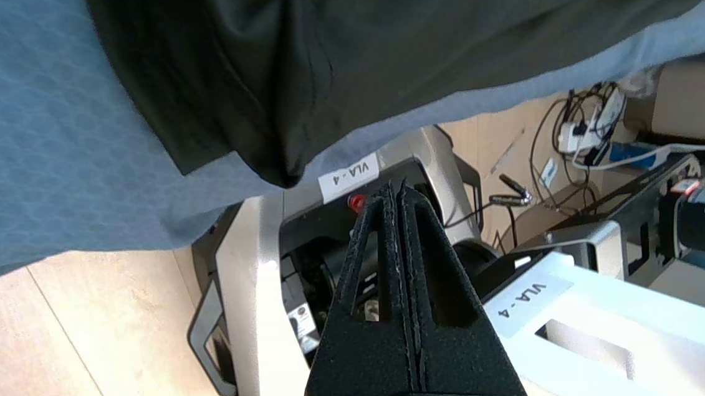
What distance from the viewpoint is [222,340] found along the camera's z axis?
58.8cm

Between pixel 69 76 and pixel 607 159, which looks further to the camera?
pixel 607 159

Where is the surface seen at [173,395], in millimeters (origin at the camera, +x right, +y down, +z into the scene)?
(-367, 404, 815)

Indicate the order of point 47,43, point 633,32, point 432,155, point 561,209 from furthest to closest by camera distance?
point 561,209
point 432,155
point 633,32
point 47,43

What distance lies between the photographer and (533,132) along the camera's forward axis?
48.01 inches

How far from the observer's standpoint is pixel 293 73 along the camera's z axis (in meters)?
0.12

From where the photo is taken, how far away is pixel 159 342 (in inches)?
30.28

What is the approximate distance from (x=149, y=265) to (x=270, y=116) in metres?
0.70

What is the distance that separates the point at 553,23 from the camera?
0.21 metres

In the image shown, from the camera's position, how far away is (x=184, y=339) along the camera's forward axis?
79.5cm

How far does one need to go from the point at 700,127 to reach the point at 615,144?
23.6 centimetres

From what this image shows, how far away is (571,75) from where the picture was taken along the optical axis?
318mm

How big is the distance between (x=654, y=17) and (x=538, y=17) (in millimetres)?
148

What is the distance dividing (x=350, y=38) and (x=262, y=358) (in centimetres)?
57.8

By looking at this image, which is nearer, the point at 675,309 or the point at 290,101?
the point at 290,101

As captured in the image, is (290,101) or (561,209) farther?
(561,209)

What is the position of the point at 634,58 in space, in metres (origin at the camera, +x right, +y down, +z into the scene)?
(0.241, -0.119, 0.344)

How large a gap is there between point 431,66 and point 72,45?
0.12 m

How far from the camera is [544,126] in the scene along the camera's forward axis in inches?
48.88

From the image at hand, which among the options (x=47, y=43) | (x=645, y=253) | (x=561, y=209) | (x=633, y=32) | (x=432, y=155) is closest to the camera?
(x=47, y=43)

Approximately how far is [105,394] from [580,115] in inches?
57.11

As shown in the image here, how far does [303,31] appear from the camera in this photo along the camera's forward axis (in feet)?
0.37

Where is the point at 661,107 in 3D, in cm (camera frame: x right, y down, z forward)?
(104.3, -30.7, 135.5)
